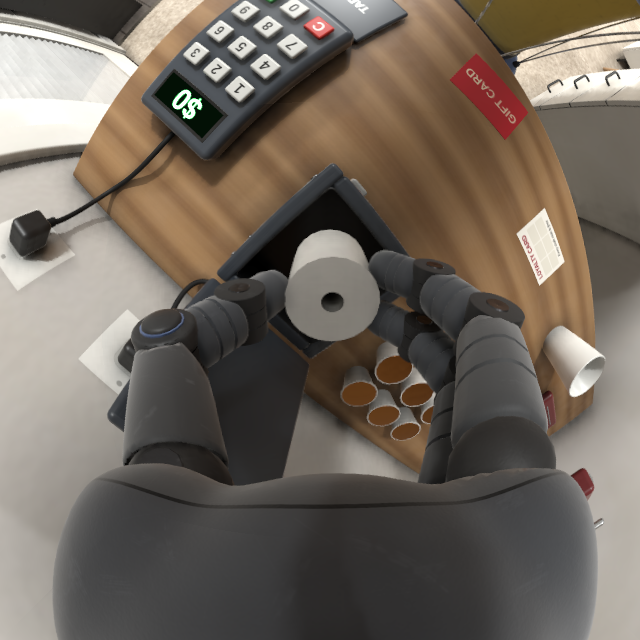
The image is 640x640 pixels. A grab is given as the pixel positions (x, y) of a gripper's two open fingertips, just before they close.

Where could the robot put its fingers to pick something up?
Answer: [[336, 390], [382, 377]]

